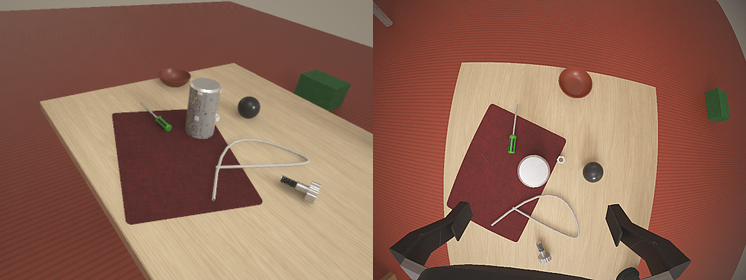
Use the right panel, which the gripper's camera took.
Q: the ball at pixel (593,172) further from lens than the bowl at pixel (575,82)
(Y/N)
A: N
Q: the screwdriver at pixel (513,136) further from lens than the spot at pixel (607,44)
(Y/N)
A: N
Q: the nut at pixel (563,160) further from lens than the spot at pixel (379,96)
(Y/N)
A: N
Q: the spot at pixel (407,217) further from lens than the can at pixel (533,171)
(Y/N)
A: Y
